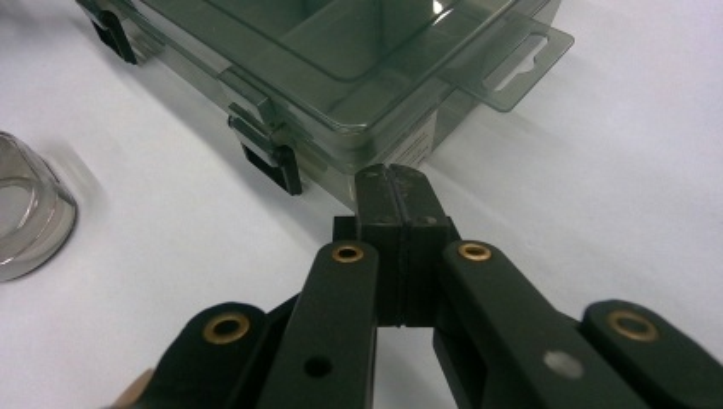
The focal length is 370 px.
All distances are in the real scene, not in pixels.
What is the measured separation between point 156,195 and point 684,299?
0.596 feet

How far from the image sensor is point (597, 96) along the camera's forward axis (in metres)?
0.152

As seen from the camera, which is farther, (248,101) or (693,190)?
(693,190)

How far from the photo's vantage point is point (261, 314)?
6.1 centimetres

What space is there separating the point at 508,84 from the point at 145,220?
0.135 meters

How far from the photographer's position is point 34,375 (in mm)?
112

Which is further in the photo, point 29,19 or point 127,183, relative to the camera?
point 29,19

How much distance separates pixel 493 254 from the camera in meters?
0.071

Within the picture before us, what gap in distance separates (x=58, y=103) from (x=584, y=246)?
0.750 feet

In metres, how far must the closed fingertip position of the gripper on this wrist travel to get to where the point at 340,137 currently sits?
0.033

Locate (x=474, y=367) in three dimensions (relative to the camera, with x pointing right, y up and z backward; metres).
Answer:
(0.020, -0.028, -0.064)

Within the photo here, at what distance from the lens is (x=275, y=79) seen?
0.103 metres

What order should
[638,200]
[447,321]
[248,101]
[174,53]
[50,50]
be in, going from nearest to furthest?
[447,321] → [248,101] → [638,200] → [174,53] → [50,50]

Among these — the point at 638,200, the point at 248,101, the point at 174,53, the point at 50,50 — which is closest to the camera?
the point at 248,101

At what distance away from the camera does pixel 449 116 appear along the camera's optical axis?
13.0 centimetres

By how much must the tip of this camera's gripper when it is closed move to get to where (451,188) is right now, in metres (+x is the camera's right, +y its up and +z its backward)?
(0.024, 0.012, -0.024)

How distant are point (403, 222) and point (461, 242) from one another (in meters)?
0.012

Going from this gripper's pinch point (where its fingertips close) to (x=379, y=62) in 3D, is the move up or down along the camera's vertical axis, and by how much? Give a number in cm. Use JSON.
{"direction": "up", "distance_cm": 4.6}

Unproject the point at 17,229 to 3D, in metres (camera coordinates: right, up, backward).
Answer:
(-0.112, -0.008, -0.120)

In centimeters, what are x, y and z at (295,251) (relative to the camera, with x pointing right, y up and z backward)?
(-2.2, -1.6, -12.6)

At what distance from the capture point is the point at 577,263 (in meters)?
0.118

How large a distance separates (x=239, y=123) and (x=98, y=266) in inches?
2.83

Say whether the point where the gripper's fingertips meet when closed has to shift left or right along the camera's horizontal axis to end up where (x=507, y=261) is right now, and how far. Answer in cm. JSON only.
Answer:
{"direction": "right", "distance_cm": 1.9}

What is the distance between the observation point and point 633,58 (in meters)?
0.161

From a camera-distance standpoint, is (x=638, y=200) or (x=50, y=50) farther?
(x=50, y=50)

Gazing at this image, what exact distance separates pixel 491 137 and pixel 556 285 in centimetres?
6.1

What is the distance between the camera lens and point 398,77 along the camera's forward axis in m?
0.100
